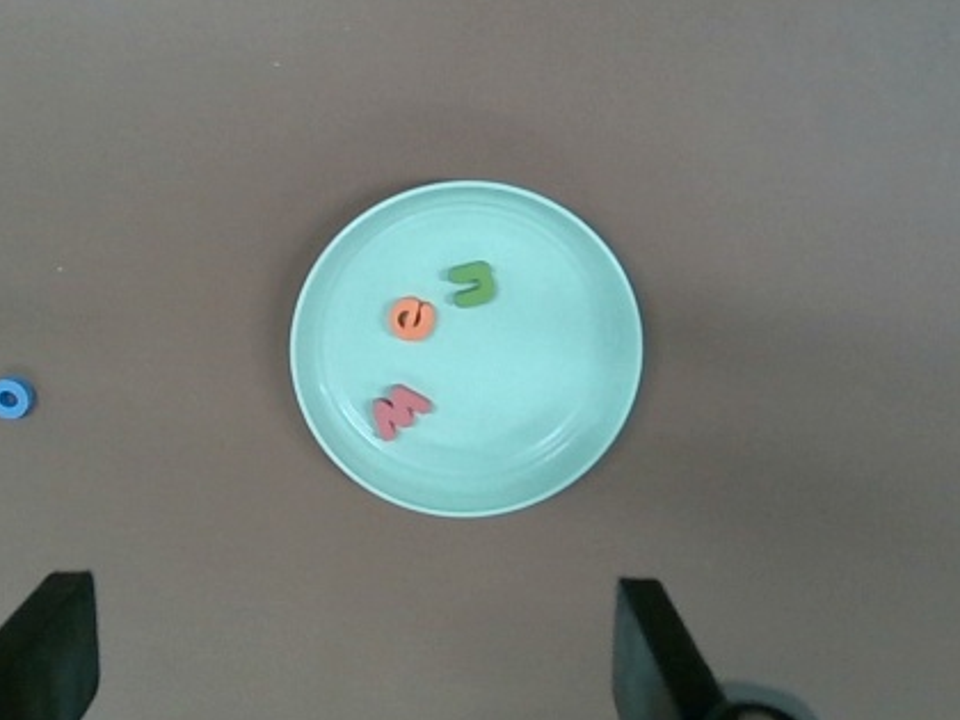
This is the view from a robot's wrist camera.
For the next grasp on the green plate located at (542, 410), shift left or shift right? Right.
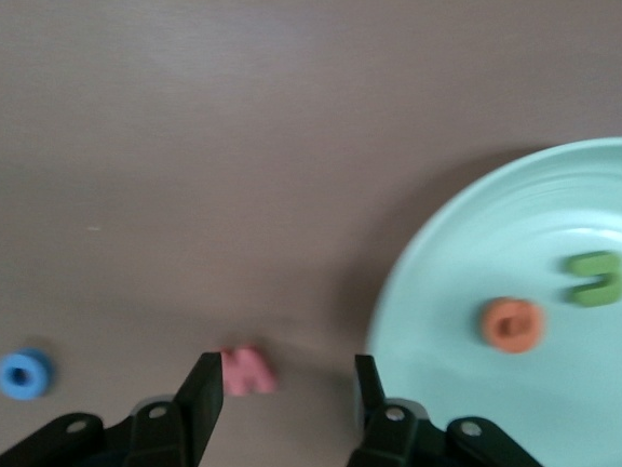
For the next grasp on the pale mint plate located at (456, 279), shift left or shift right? Right.
